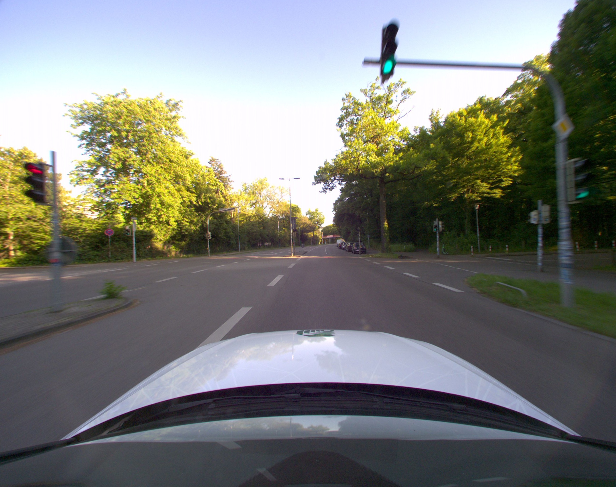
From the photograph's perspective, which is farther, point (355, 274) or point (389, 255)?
point (389, 255)

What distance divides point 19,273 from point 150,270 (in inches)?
349

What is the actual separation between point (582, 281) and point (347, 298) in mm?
8046

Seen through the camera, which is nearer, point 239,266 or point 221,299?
point 221,299

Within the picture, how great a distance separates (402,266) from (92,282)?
15235 millimetres

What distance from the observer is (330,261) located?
18.5 m

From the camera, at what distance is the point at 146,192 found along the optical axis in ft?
70.7

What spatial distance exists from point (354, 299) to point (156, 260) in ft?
77.1

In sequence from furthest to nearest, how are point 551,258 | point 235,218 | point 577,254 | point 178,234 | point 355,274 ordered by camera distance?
point 235,218
point 178,234
point 577,254
point 551,258
point 355,274

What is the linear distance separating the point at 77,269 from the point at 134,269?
15.9 feet

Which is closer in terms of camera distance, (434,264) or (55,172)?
(55,172)

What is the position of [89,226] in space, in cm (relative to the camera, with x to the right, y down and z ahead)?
(-1887, -130, 1947)

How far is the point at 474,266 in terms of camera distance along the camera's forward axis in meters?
13.1

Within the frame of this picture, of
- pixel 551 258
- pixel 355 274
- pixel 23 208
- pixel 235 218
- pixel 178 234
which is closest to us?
pixel 355 274

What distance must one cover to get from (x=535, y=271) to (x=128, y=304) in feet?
51.7

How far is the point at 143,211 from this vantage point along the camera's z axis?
23.0 m

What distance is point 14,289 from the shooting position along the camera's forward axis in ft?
28.4

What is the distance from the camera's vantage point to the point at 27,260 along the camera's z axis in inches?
779

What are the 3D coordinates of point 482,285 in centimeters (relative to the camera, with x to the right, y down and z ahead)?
(538, 134, 727)

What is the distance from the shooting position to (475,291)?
7.03 meters

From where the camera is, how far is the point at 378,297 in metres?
6.46

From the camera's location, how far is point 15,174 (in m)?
20.7

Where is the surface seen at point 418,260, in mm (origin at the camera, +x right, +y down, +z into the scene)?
(8023, 1340, 17423)
